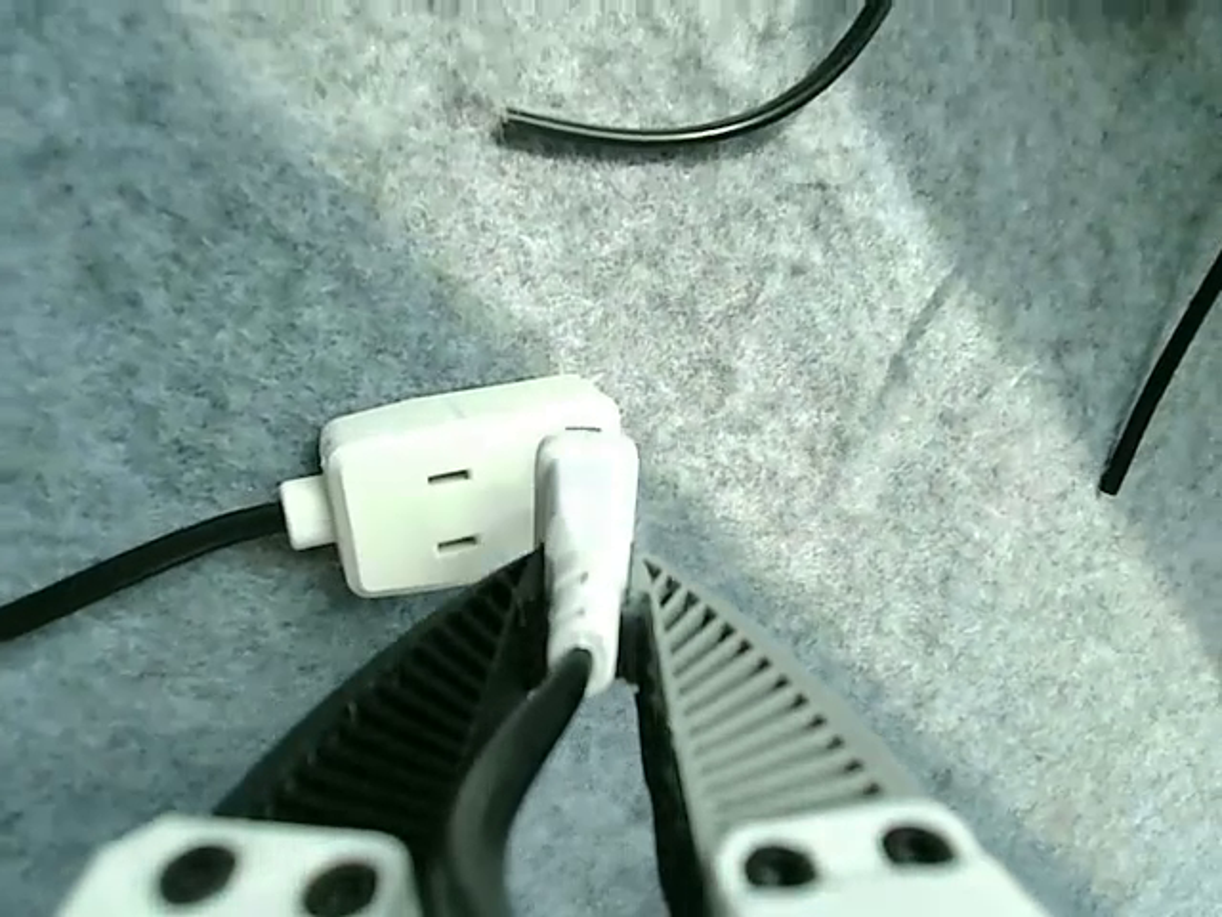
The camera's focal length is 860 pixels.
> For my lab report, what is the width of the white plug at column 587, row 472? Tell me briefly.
The white plug at column 587, row 472 is approximately 1.2 cm in width.
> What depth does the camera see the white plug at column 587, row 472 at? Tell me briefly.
The camera is separated from the white plug at column 587, row 472 by 12.3 cm.
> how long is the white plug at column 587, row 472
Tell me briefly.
In real life, the white plug at column 587, row 472 is about 3.2 cm long.
